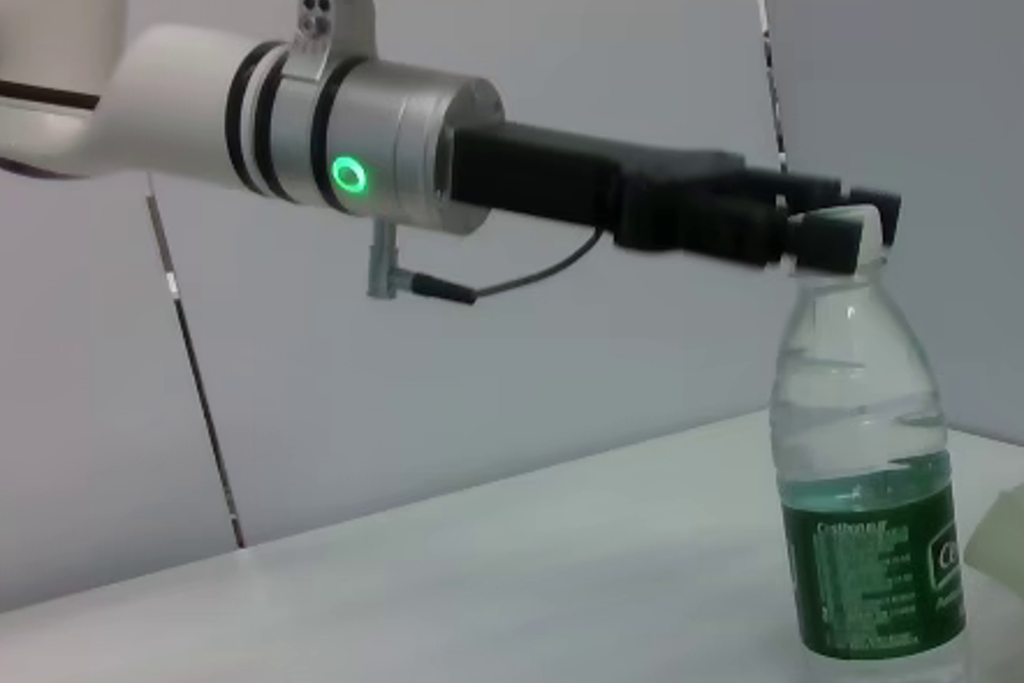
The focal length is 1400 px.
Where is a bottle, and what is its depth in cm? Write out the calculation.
Position in the image: (856, 401)
Endpoints: (779, 479), (949, 456)
Apparent size = sqrt((949 - 779)**2 + (479 - 456)**2) = 172 px
Actual size ~ 5.7 cm
Distance = focal length * actual size / apparent size = 1400 * 5.7 / 172 = 46.4 cm
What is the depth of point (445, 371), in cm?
88.4
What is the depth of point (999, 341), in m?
0.79
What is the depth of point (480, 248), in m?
0.88
